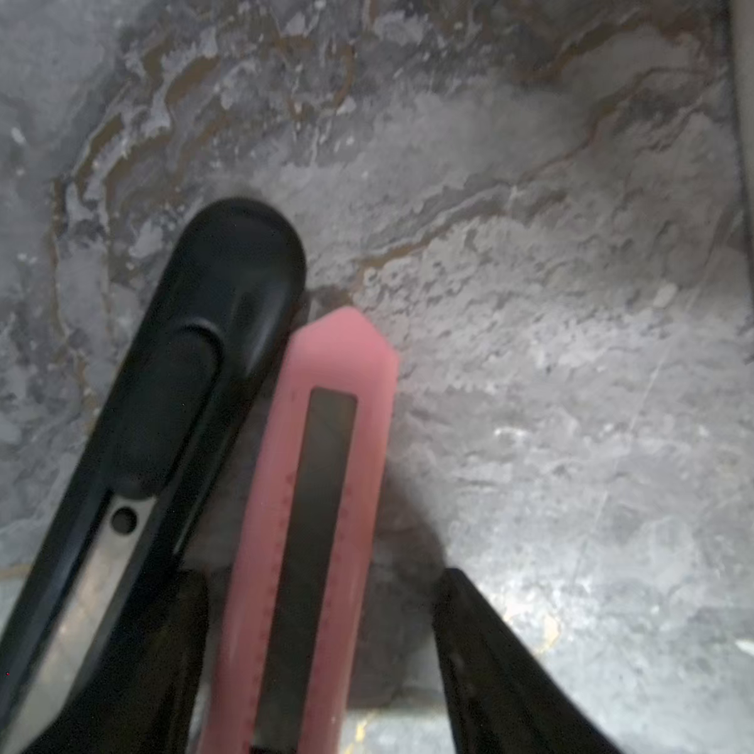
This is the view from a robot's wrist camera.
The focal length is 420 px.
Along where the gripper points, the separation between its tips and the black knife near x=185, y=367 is 1.0 cm.
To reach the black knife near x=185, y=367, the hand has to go left.
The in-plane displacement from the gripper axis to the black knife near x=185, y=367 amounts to 2.7 cm left and 5.0 cm up.
